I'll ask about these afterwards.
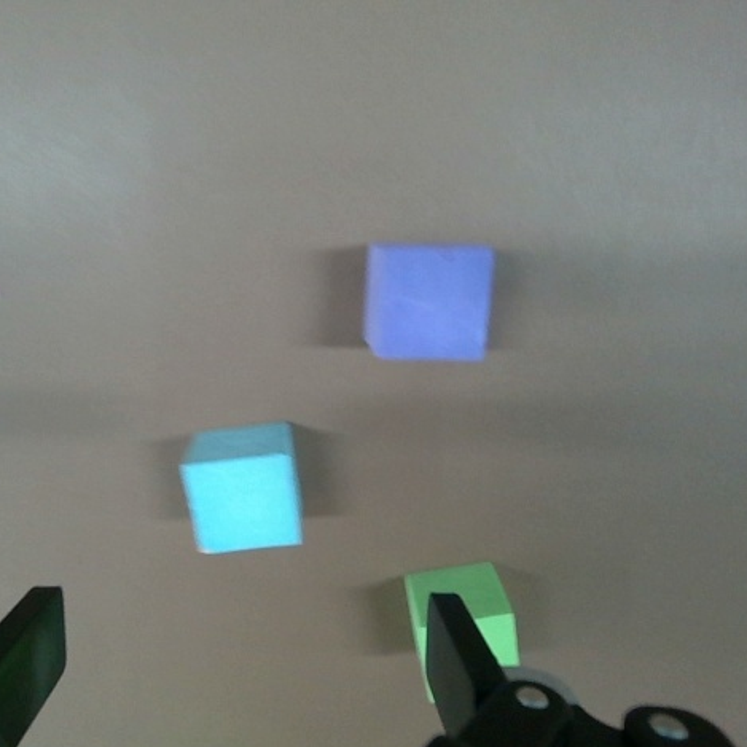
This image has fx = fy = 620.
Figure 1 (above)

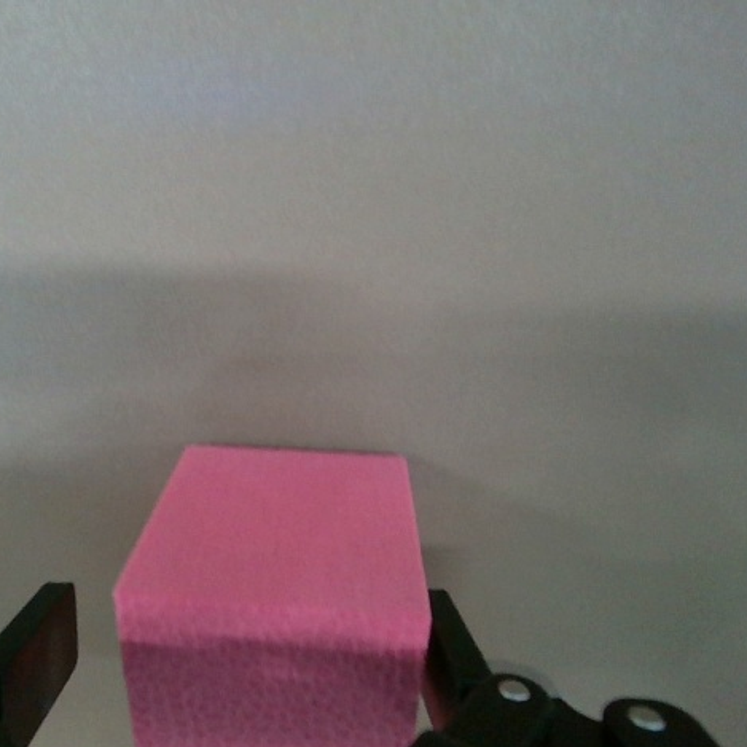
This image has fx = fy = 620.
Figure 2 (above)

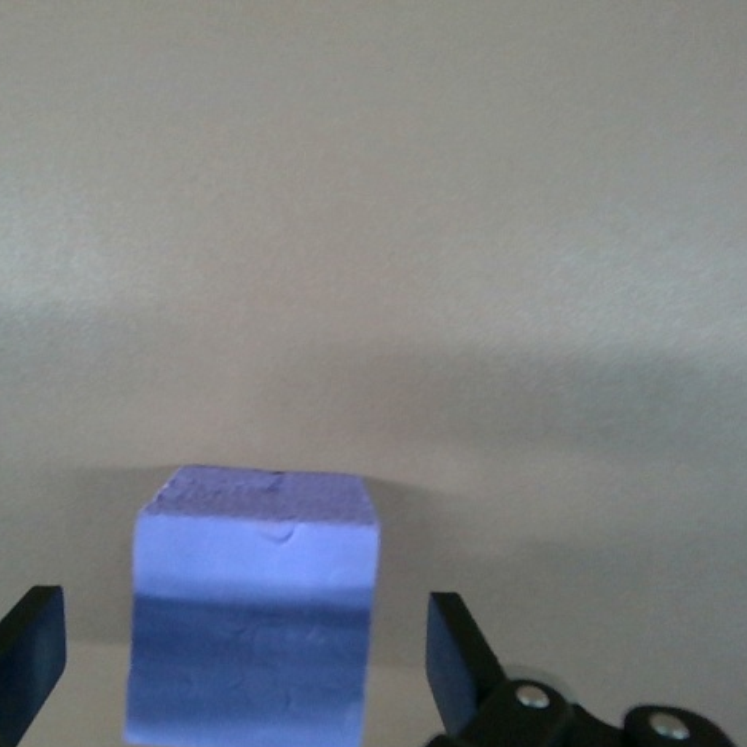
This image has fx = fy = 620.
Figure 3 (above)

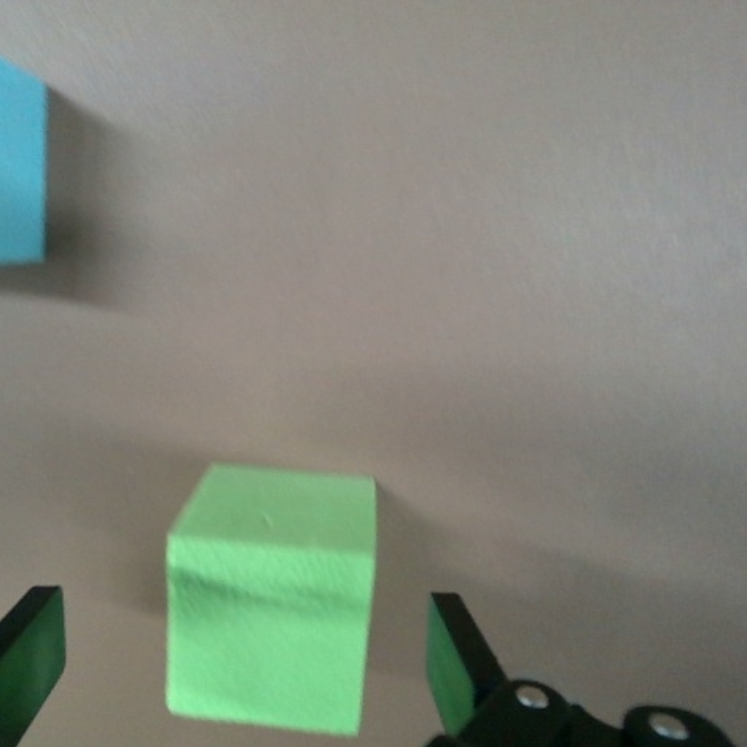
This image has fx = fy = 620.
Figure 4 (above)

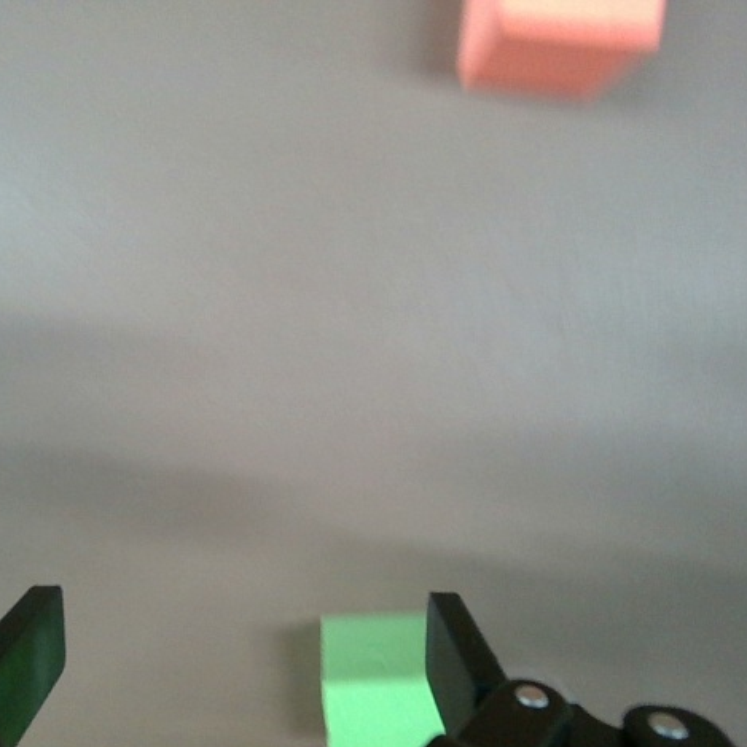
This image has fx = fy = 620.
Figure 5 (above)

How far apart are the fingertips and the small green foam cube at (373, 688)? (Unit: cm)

Roughly 16.8 cm

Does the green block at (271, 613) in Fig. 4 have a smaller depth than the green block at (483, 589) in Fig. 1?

Yes

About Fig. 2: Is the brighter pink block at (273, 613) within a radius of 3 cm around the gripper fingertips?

No

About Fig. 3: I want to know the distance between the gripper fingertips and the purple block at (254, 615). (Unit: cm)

Roughly 2.1 cm

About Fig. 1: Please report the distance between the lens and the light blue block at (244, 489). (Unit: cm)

Roughly 36.4 cm

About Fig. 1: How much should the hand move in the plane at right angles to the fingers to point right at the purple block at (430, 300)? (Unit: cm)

8.8 cm to the right, 9.5 cm up

